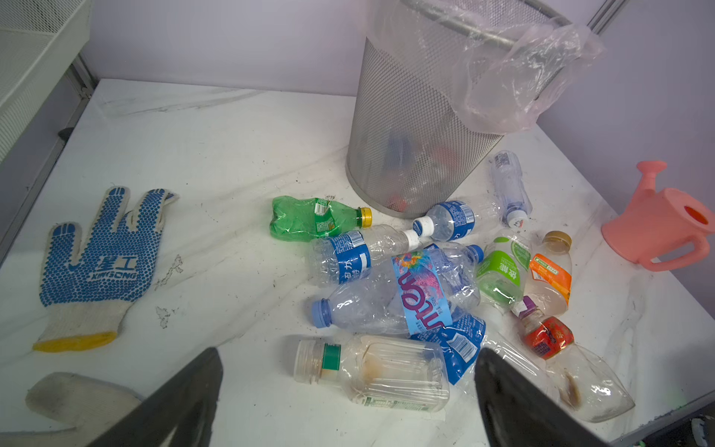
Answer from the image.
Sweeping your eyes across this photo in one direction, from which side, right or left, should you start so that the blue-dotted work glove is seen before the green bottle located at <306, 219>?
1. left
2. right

1. left

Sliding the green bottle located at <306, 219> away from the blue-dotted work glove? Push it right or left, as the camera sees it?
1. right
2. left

1. right

